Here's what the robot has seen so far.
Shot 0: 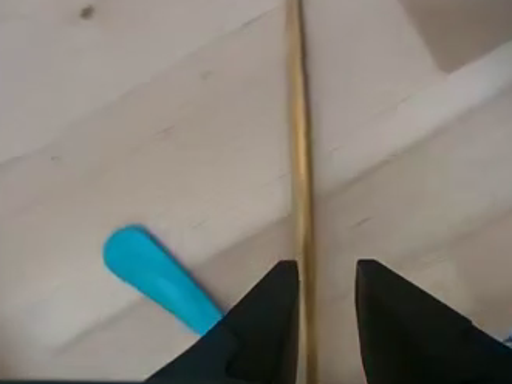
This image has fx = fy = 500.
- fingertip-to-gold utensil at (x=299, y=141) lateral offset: left by 0.4 centimeters
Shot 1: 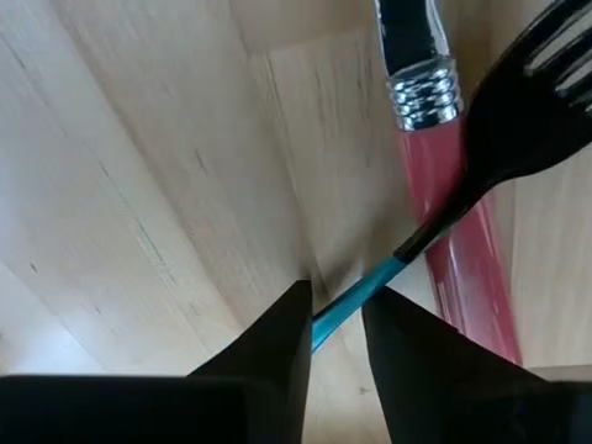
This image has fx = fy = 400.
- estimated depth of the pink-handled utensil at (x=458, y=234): 8.9 centimeters
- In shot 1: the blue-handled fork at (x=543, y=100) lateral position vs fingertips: right by 3.3 centimeters
